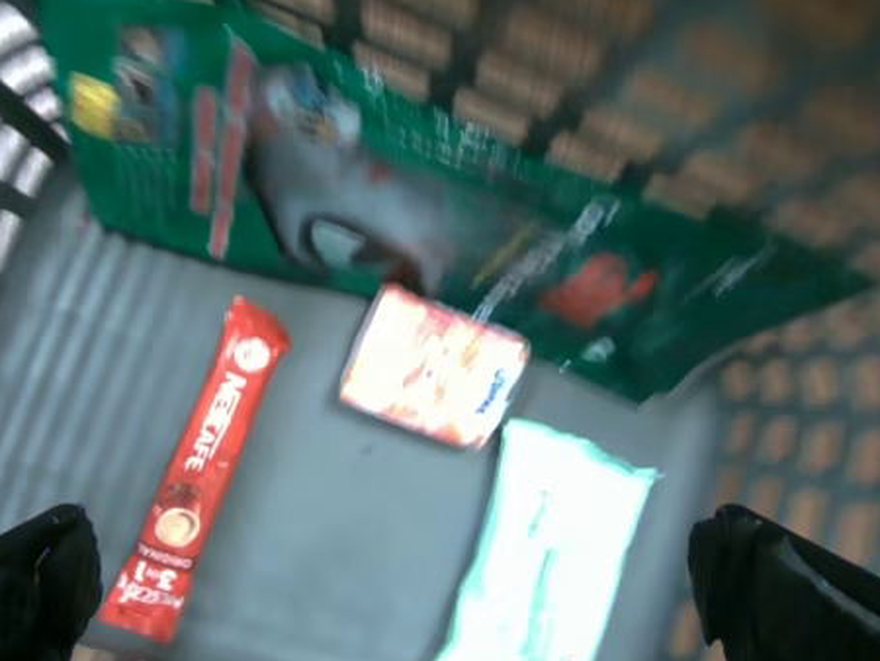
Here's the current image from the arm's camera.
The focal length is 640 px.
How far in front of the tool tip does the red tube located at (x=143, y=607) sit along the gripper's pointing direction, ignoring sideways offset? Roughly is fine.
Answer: 0.12 m or so.
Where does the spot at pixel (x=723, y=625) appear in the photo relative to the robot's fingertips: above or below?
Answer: In the photo, the spot at pixel (x=723, y=625) is below the robot's fingertips.
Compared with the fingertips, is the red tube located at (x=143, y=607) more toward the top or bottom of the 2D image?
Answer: The red tube located at (x=143, y=607) is closer to the bottom edge than the fingertips.
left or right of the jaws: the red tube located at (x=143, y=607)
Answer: Should be left.
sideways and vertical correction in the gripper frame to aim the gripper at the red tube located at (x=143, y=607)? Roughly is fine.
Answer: It's 0.11 m left and 0.16 m down.
